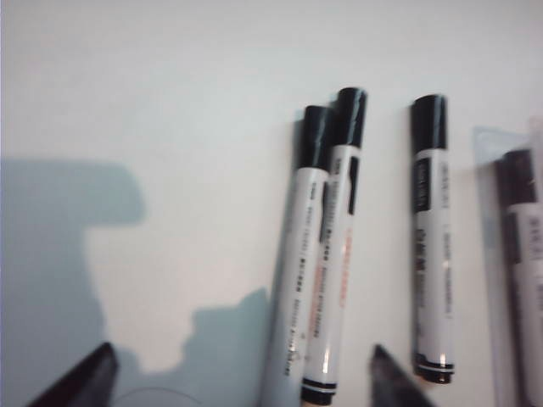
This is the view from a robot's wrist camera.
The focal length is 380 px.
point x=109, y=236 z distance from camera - 15.1 centimeters
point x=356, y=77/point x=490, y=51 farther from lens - Point x=490, y=51
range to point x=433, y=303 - 18.0 centimeters
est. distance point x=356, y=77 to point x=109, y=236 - 14.5 centimeters
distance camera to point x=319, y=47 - 20.1 centimeters
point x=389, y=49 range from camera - 21.7 centimeters
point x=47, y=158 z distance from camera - 14.9 centimeters
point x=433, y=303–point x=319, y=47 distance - 13.9 centimeters
